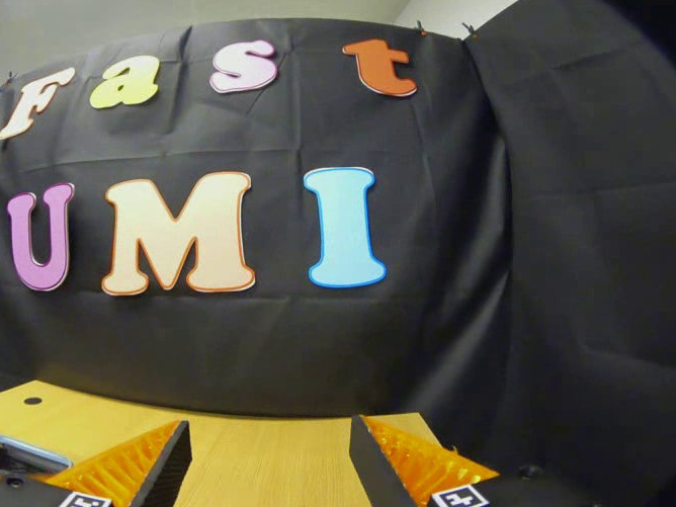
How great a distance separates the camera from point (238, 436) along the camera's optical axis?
21.66 inches

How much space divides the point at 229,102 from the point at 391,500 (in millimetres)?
869

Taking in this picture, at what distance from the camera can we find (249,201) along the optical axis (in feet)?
2.257

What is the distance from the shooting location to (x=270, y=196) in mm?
698

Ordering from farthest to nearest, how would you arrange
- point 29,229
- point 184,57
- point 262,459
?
point 184,57
point 29,229
point 262,459

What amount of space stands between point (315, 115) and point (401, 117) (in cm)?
22.1

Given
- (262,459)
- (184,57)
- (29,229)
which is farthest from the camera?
(184,57)

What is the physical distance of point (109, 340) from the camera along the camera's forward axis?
59.1 centimetres

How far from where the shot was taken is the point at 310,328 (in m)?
0.677

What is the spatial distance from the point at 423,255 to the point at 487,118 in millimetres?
523

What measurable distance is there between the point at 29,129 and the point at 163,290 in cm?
77.4

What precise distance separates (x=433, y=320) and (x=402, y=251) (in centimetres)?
20.1

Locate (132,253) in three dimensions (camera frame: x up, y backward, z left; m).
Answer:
(0.008, -0.612, 0.449)

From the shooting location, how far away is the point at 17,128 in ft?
1.876

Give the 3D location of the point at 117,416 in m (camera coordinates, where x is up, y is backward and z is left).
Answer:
(-0.418, -0.519, 0.480)

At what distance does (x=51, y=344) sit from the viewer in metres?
0.552

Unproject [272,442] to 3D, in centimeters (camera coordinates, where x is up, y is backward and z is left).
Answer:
(-43.5, -54.7, 11.4)

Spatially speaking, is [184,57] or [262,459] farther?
[184,57]

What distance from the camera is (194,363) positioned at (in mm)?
631

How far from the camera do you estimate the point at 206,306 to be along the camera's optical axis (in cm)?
64.5

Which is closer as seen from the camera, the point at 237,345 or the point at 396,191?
the point at 237,345

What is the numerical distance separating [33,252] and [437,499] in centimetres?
94.1

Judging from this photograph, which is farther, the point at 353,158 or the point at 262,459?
the point at 353,158
